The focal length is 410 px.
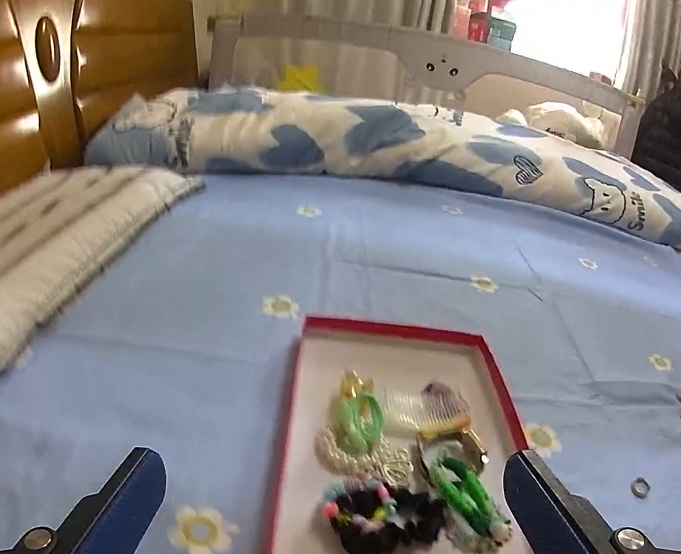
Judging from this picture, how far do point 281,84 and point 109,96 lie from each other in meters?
0.81

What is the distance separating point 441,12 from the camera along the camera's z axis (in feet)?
6.11

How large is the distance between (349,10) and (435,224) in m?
1.87

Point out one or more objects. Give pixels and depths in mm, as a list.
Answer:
- red tray (288, 450): 309 mm

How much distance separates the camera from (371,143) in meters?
0.96

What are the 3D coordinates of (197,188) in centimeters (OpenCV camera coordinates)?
(-30.1, -19.5, 82.1)

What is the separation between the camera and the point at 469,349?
46.6 centimetres

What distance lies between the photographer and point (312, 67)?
158.4 cm

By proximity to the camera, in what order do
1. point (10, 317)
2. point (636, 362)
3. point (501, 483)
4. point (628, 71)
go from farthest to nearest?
point (628, 71)
point (636, 362)
point (10, 317)
point (501, 483)

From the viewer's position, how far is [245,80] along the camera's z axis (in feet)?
5.36

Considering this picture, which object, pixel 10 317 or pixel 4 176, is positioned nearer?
pixel 10 317

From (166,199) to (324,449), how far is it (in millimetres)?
603

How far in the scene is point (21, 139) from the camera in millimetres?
691

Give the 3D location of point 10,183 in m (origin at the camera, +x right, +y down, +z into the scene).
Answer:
(-0.733, -0.245, 0.675)

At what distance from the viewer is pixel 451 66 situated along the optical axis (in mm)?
1501

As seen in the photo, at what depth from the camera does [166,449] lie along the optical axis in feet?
0.97

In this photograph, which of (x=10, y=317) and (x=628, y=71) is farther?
(x=628, y=71)

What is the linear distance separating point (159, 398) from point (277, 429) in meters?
0.12
